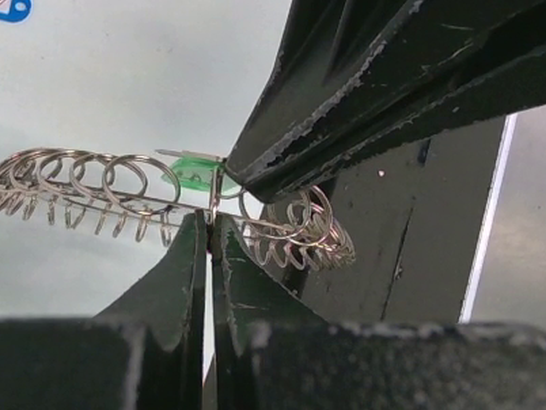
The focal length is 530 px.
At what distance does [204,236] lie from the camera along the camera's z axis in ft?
0.42

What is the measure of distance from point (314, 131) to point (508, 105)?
0.125ft

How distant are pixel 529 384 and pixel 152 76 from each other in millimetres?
321

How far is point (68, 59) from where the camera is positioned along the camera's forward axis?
1.015 feet

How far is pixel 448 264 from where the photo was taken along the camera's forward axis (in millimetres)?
395

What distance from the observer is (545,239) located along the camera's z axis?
1.405 ft

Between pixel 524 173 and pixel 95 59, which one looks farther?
pixel 524 173

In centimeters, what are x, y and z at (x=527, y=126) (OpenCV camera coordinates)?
(19.7, -6.2, 43.1)

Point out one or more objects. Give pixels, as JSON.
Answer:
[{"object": "green key", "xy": [192, 173]}, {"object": "keyring", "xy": [88, 192]}]

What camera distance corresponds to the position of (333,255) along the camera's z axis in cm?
18.1

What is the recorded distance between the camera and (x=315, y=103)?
115 mm

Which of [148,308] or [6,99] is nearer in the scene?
[148,308]

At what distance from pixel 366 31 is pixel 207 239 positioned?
5.9 centimetres

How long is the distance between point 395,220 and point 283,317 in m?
0.31

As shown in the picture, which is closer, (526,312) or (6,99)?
(6,99)

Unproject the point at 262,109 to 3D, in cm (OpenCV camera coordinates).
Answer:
(-0.3, -2.4, 13.4)

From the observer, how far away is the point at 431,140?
397 mm

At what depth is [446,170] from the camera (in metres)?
0.40
